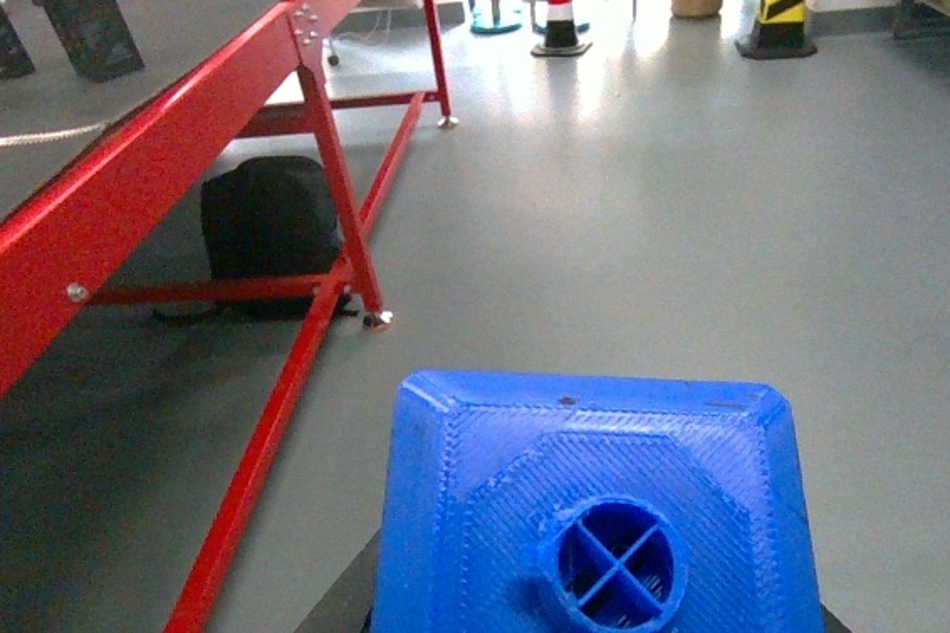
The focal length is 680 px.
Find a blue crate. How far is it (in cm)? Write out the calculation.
Position in the image: (596, 598)
Endpoints: (380, 569), (813, 569)
Span in the image = 813 - 380 = 433 px
Physical span ≈ 4.3 cm
Depth = focal length · physical span / span in the image = 680 · 4.3 / 433 = 6.8 cm
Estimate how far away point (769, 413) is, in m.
0.071
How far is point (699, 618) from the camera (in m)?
0.063
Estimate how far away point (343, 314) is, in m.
1.904
